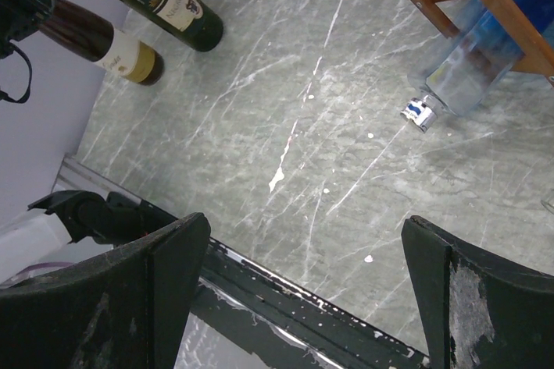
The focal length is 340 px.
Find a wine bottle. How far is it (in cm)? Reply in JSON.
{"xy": [78, 29], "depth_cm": 51.0}
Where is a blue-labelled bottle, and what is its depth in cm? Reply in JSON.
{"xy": [455, 78], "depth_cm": 32.4}
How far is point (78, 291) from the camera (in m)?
0.070
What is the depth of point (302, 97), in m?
0.502
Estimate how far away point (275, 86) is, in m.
0.526
